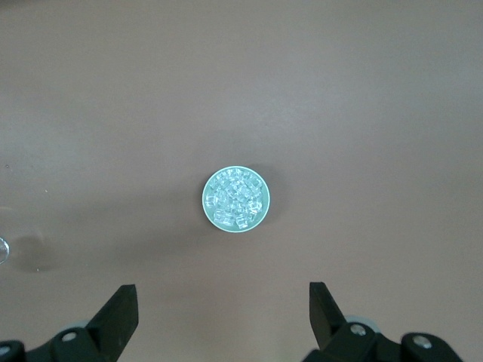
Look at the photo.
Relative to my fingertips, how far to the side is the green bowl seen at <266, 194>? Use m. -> right by 0.061
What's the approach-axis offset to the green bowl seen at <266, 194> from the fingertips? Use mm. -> 432
